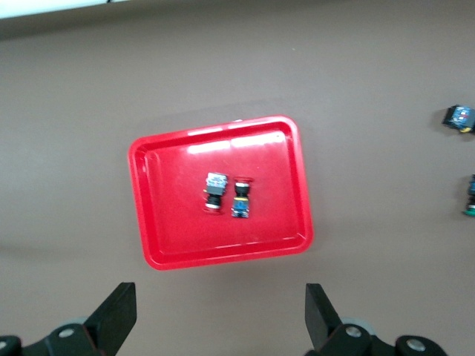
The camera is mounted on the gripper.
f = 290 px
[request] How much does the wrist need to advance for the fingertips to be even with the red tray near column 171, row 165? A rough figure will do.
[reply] Still 43 centimeters.
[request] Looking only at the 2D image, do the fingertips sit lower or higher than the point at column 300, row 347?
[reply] The fingertips are higher in the 2D image.
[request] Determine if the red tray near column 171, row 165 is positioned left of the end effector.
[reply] Yes
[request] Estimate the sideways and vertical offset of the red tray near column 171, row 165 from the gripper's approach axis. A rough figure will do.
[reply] It's 13 centimeters left and 6 centimeters up in the gripper's frame.
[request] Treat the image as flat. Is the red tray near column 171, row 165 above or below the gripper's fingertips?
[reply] In the image, the red tray near column 171, row 165 is above the gripper's fingertips.
